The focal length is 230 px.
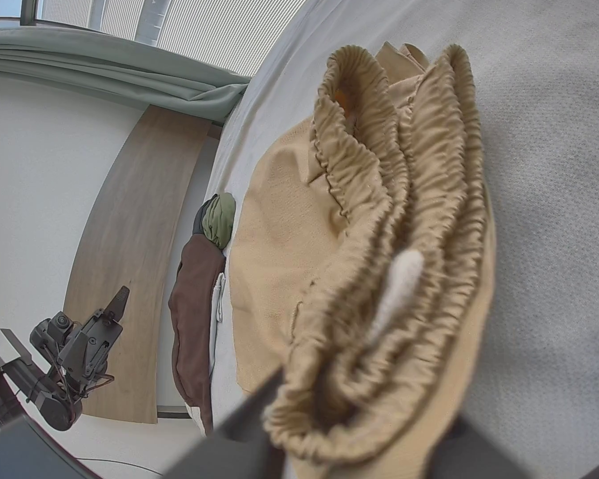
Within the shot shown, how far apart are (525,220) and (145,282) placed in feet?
3.453

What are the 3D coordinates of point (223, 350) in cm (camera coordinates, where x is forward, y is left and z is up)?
(35.2, 12.7, -17.8)

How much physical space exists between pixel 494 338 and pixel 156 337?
993 millimetres

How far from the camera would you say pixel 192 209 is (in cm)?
105.3

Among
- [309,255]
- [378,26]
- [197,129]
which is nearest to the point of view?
[309,255]

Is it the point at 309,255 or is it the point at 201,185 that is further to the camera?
the point at 201,185

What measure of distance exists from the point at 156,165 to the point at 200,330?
0.960 meters

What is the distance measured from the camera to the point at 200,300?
0.429 meters

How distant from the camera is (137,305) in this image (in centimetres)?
78.7

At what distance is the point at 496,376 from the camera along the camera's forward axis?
5.5 centimetres

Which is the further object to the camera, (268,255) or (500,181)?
(268,255)

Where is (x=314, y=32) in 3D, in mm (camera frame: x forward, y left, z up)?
(342, -12, 388)

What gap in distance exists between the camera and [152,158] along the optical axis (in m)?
1.031

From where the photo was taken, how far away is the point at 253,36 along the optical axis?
906 mm

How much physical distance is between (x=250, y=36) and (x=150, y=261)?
3.658 ft

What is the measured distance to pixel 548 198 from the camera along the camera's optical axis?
5.0cm

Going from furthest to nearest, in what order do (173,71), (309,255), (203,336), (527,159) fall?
1. (173,71)
2. (203,336)
3. (309,255)
4. (527,159)

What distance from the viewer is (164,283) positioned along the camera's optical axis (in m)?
0.871

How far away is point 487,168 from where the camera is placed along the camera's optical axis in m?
0.073

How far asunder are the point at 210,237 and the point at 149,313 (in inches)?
22.58

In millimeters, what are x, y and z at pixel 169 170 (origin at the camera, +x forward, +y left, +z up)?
(1062, 648, 333)

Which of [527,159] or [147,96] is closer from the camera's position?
[527,159]

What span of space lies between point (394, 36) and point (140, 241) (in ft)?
3.478
